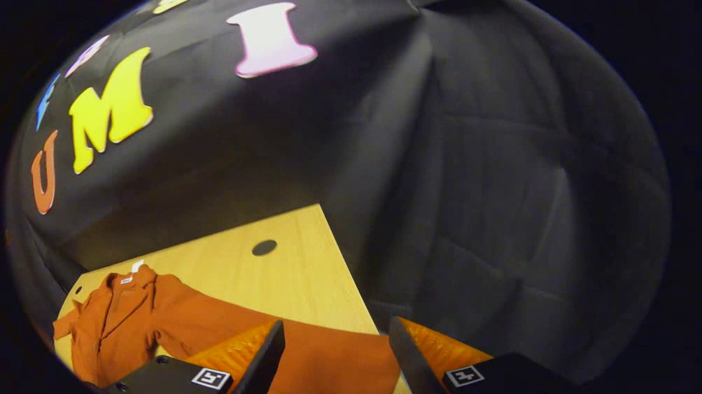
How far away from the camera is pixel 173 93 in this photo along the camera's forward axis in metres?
0.339

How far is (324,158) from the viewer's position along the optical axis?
54.1cm

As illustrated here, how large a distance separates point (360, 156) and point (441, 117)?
0.798 feet

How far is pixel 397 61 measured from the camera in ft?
1.556

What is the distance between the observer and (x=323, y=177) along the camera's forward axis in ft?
1.847

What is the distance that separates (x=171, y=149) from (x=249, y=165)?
0.204 metres

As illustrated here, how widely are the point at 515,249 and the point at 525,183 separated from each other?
15.5 cm

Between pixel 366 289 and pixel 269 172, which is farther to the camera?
pixel 366 289

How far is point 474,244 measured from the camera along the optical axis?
474mm

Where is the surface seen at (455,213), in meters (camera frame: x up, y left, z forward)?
(-0.041, -0.265, 0.529)

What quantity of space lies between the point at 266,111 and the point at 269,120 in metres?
0.025

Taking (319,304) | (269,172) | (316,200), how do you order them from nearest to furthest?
(319,304), (269,172), (316,200)

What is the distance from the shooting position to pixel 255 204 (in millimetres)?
527

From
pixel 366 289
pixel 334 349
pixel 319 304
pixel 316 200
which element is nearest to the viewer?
pixel 334 349

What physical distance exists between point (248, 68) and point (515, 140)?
1.875 feet

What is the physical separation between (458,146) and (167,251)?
83.3 cm

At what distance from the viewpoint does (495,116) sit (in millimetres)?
379

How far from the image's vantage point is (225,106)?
0.397 metres

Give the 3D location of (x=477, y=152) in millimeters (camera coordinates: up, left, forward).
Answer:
(122, -287, 447)

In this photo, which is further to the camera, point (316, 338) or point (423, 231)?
point (423, 231)

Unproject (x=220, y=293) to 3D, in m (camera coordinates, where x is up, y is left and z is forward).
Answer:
(-0.180, 0.221, 0.300)

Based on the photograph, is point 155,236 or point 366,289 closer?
point 155,236

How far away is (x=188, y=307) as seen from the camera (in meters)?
0.256
